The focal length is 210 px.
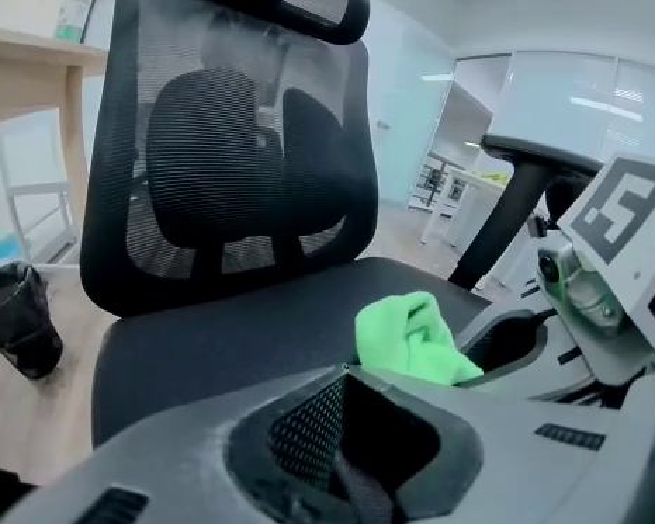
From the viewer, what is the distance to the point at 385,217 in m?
2.406

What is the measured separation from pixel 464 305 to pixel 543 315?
206 mm

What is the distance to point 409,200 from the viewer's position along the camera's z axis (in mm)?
2945

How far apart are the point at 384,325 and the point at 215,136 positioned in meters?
0.283

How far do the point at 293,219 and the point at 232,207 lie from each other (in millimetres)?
105

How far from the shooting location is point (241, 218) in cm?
29.2

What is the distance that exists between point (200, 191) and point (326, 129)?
9.23 inches

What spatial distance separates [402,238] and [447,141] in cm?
218.2

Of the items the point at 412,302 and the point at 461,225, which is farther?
the point at 461,225

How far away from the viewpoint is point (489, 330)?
12.8 cm

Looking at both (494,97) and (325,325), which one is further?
(494,97)

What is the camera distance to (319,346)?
21.4cm

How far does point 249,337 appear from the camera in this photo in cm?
21.3

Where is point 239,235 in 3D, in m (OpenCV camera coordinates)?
(-0.133, -0.040, 0.313)

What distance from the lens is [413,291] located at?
12.59 inches

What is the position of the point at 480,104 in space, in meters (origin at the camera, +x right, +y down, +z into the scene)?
(2.364, -2.564, 2.447)

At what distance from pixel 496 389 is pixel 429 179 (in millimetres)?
3823

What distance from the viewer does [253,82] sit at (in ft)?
0.823

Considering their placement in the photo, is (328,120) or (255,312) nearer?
(255,312)

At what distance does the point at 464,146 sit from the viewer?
2.859 metres

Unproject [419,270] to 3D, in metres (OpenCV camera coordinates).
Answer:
(0.177, 0.016, 0.386)

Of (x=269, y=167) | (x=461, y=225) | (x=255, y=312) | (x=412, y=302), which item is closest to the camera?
(x=412, y=302)

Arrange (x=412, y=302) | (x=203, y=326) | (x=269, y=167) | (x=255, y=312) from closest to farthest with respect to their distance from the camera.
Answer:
(x=412, y=302)
(x=203, y=326)
(x=255, y=312)
(x=269, y=167)
